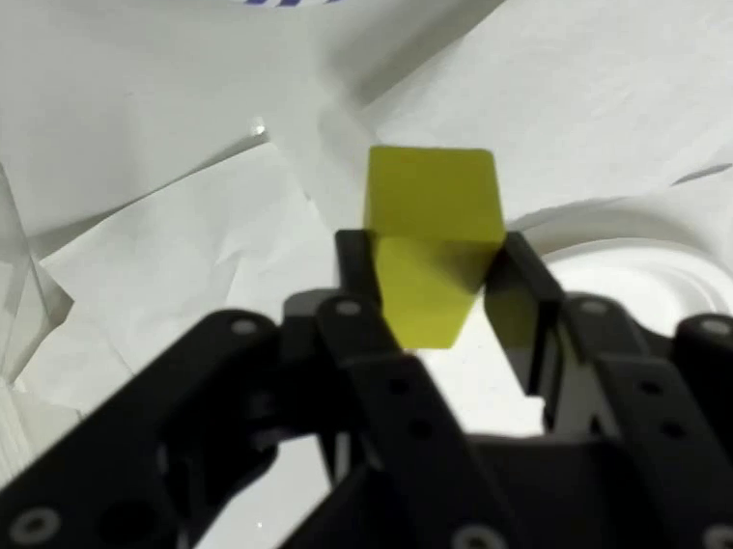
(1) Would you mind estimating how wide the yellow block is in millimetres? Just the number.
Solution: 28
